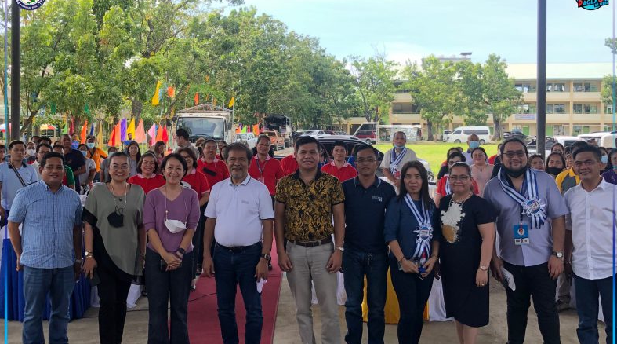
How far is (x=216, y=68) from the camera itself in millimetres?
37000

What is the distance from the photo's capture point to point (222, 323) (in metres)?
4.71

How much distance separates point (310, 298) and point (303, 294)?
0.32ft

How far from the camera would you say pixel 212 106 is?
27735 millimetres

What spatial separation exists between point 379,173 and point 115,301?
10.4 metres

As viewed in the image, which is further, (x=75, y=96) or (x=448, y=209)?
(x=75, y=96)

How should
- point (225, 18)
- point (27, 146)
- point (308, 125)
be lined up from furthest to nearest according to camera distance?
1. point (308, 125)
2. point (225, 18)
3. point (27, 146)

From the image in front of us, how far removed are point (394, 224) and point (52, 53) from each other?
14627mm

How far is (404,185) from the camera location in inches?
186

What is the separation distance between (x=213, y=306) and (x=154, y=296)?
181 cm

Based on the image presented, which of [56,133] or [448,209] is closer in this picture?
[448,209]

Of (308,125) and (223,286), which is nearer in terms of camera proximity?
(223,286)

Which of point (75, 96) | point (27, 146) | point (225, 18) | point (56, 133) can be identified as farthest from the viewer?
point (56, 133)

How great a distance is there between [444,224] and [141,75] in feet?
52.9

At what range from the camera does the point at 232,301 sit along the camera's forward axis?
4732 mm

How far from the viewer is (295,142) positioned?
4.94 metres

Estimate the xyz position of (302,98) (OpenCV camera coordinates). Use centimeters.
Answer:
(-59, -685, 5418)

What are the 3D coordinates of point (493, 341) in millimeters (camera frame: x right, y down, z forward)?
(1716, 1567, 5375)

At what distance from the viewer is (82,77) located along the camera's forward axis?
1671 cm

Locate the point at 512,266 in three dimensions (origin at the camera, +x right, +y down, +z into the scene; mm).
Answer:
(1629, 755, 4632)

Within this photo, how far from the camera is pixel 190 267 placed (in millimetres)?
4798

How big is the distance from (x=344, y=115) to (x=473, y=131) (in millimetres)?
14381

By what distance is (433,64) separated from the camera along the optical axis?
221 feet
